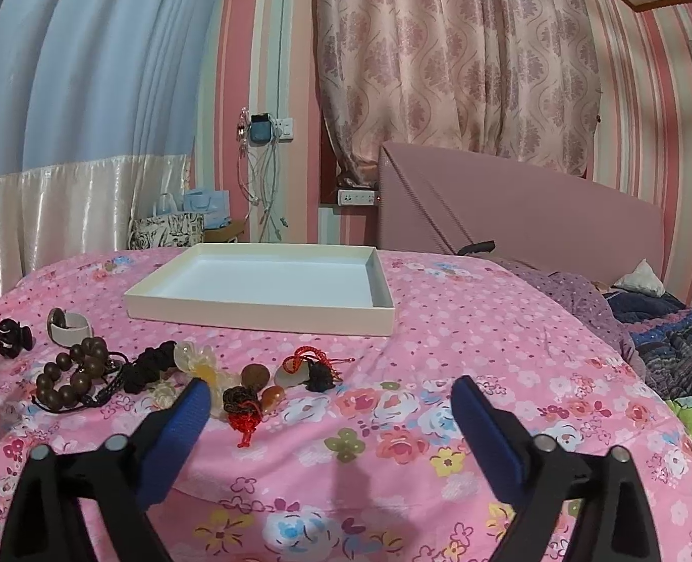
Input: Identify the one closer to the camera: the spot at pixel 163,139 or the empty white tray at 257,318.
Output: the empty white tray at 257,318
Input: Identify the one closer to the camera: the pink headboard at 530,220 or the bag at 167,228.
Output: the bag
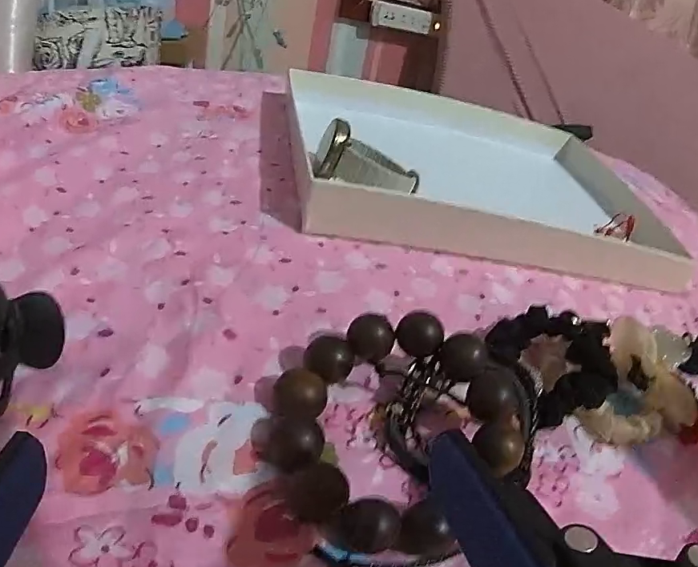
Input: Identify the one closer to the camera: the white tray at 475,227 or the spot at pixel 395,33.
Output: the white tray at 475,227
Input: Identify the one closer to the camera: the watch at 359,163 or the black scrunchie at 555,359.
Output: the black scrunchie
